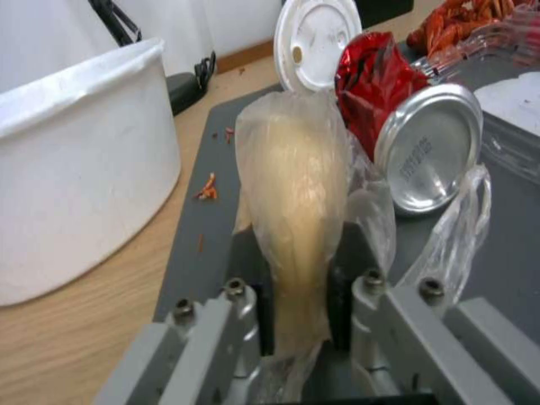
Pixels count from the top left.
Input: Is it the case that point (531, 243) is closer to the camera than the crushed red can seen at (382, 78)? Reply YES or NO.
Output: YES
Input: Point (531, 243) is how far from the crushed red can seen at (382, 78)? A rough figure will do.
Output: It comes to 10 cm.
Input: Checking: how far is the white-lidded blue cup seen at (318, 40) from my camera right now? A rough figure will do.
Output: Somewhere near 26 cm.
